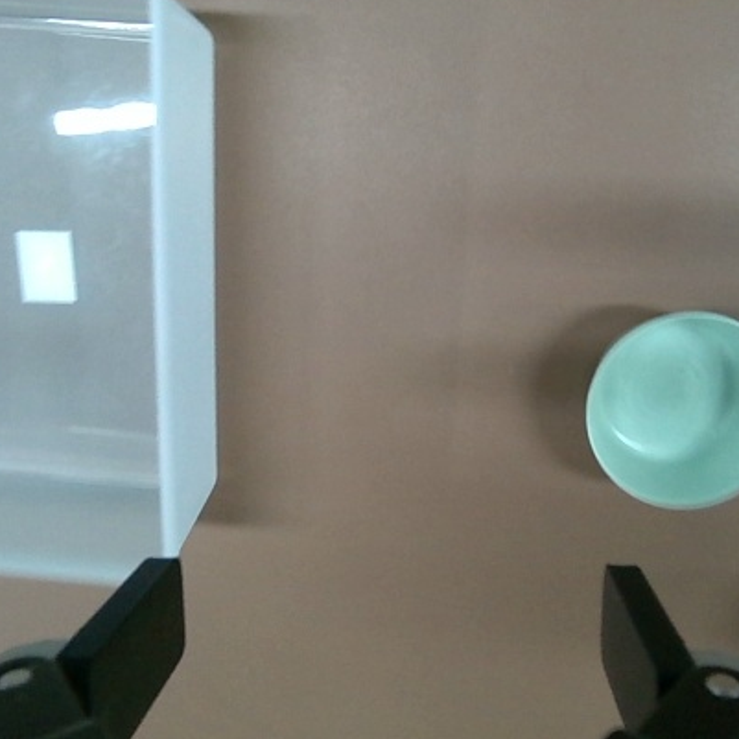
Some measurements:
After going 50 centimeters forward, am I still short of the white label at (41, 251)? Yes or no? no
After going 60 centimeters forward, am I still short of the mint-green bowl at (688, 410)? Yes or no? no
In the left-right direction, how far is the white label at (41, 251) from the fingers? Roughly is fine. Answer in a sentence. The left/right displacement of the white label at (41, 251) relative to the tool tip is 25 centimeters left.
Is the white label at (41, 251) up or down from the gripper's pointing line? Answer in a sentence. To aim directly at the white label at (41, 251), the end effector must shift, in its own frame, up.
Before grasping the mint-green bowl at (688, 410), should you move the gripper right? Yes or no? yes
